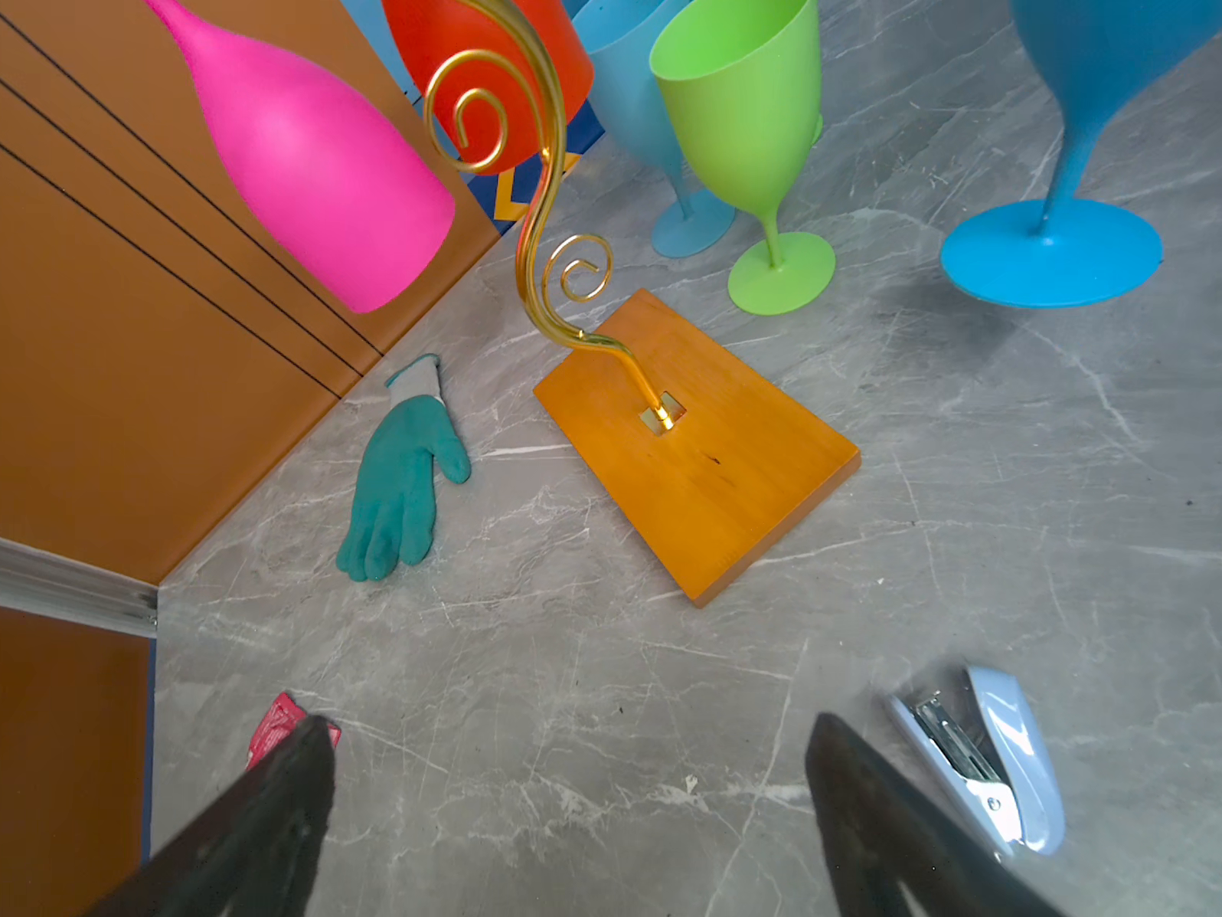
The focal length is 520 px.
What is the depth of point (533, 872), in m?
0.28
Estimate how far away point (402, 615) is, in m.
0.41
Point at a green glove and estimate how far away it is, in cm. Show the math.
Location: (393, 515)
Edge pixels: (378, 580), (439, 394)
Apparent span = √((439 − 378)² + (580 − 394)²) = 196 px
True span ≈ 17.0 cm
Distance = focal length × true span ÷ apparent span = 520 × 17.0 ÷ 196 = 45.1 cm
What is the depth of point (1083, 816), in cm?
19.7
